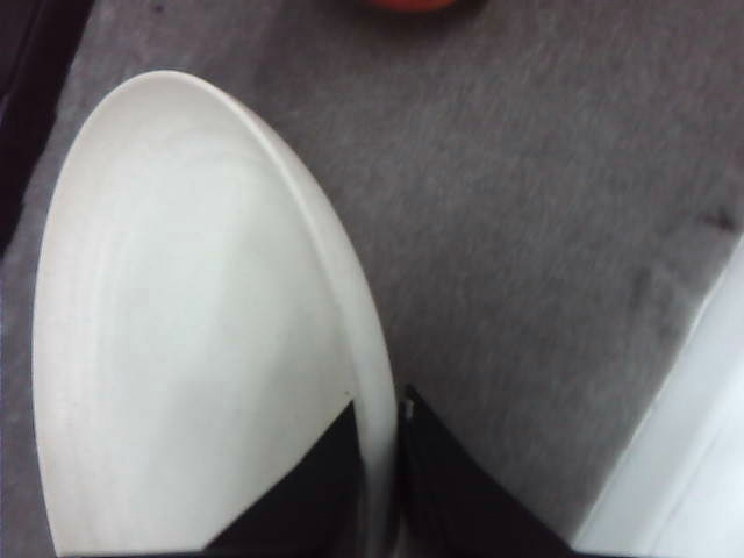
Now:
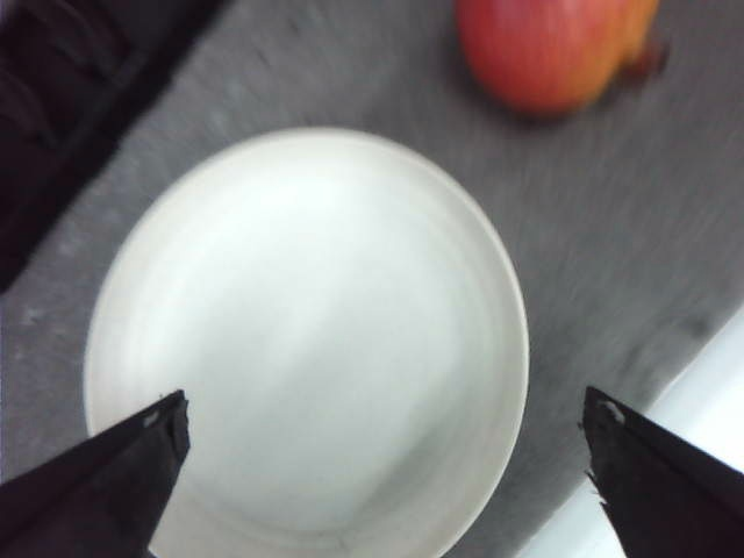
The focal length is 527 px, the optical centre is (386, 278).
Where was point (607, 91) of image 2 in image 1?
out of view
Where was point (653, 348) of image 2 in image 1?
[666, 265]
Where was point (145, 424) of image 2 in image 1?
on the gripper
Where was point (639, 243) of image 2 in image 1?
[615, 133]
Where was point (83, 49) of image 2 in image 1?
out of view
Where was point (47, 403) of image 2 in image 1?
[25, 496]
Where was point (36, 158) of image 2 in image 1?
out of view
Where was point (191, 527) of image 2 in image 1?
out of view
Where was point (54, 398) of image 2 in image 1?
[29, 488]
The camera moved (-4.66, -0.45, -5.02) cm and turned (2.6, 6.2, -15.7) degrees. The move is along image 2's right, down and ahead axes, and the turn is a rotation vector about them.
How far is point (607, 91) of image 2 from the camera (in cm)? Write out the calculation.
Match in image 1: out of view, so can't triangulate
Depth by eye ≈ 24.7 cm
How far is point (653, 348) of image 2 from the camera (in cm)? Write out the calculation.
Match in image 1: (666, 265)
Lens distortion: small
With the camera's turn undone = (666, 265) rotated by (-2.6, -6.2, 15.7) degrees = (588, 354)
Disparity in x = 588 − 653 = -65 px
Pixels from centre = 588 − 386 = 202 px
Depth = (focal length × move right − pixels from centre × move ahead) ÷ disparity = (527 × (-4.66) − 202 × (-5.02)) ÷ (-65) = (-2455.82 − (-1014.04)) ÷ (-65) = -1441.78 ÷ (-65) = 22.2 cm
